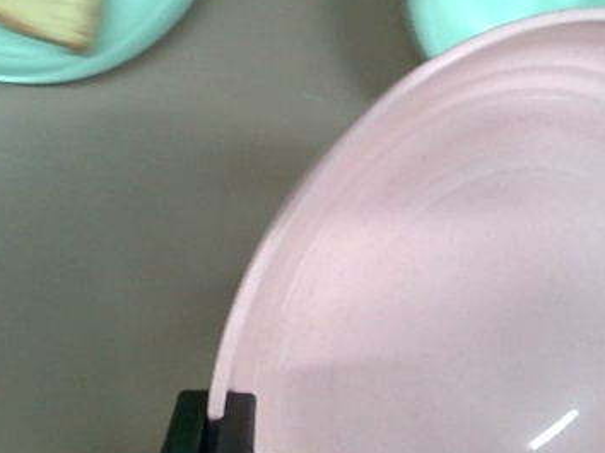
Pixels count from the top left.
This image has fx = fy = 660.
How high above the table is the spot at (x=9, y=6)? 2.4 cm
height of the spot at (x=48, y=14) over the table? 2.4 cm
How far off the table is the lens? 37.1 cm
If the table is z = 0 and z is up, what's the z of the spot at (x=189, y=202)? 0.0 cm
